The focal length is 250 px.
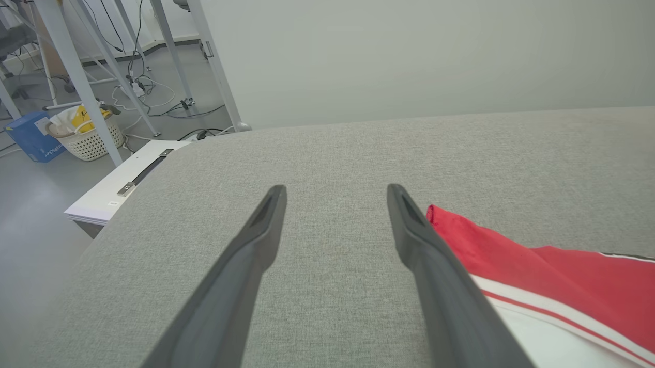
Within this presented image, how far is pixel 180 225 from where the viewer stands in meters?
0.289

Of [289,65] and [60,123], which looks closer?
[289,65]

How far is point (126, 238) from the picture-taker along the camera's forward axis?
291mm

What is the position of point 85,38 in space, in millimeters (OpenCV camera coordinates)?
(-2257, -1355, 2170)

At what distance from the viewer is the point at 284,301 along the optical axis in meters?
0.212

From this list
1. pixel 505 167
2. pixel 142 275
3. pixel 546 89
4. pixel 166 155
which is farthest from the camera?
pixel 166 155

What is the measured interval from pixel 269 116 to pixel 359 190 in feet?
1.595

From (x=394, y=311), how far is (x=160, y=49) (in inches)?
133.54

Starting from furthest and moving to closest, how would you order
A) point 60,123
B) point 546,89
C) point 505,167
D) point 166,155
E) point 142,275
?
point 60,123 → point 166,155 → point 546,89 → point 505,167 → point 142,275

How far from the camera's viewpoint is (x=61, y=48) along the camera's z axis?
70.4 centimetres

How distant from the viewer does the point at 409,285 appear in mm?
209

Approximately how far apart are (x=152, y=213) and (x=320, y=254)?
0.755 feet

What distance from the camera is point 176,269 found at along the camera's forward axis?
246mm

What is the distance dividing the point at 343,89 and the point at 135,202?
1.591 ft

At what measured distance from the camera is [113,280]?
24.8 cm

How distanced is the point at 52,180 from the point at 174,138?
560 millimetres

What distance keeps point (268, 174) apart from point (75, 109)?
142.9 centimetres

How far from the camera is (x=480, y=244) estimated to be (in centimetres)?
19.8

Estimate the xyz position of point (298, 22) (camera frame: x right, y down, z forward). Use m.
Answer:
(-0.062, -0.345, 0.521)

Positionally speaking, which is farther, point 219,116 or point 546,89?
point 219,116

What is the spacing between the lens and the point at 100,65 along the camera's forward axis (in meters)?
2.194

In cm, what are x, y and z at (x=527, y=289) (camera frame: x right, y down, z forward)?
(14.3, 7.5, 17.7)

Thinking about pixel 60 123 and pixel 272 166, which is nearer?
pixel 272 166
